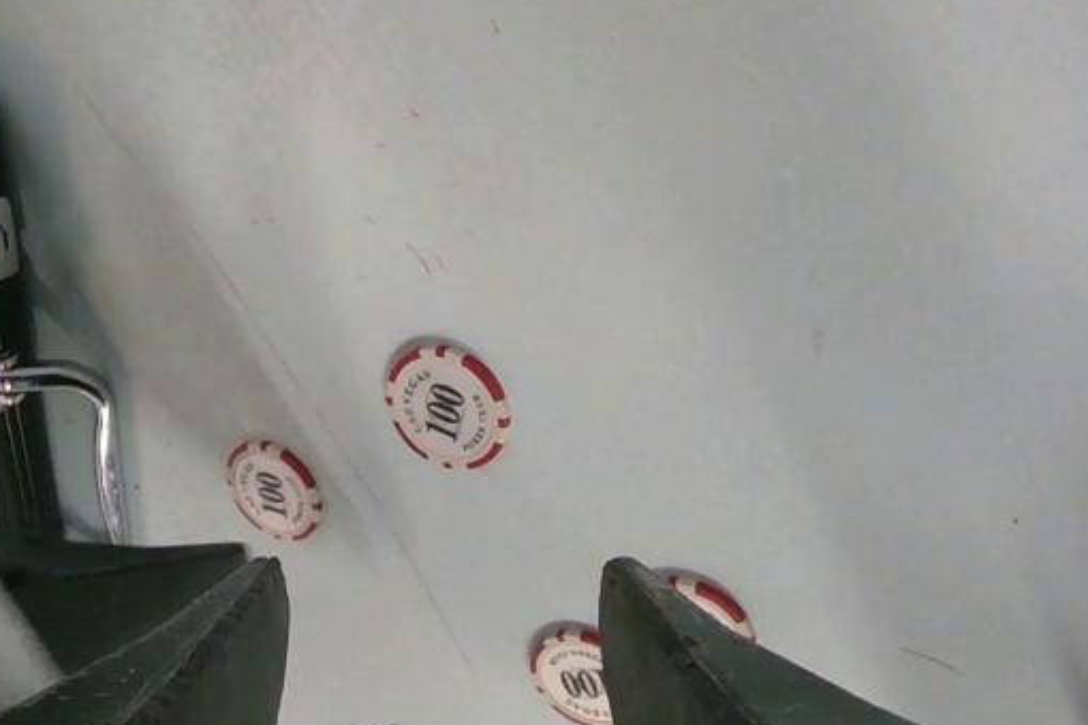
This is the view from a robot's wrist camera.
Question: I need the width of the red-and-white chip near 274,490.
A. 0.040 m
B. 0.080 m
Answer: A. 0.040 m

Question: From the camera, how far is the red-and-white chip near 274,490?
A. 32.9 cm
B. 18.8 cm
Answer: A. 32.9 cm

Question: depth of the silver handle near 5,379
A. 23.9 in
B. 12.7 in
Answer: B. 12.7 in

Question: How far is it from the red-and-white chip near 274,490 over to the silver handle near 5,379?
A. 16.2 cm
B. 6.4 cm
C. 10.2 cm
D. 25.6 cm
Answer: C. 10.2 cm

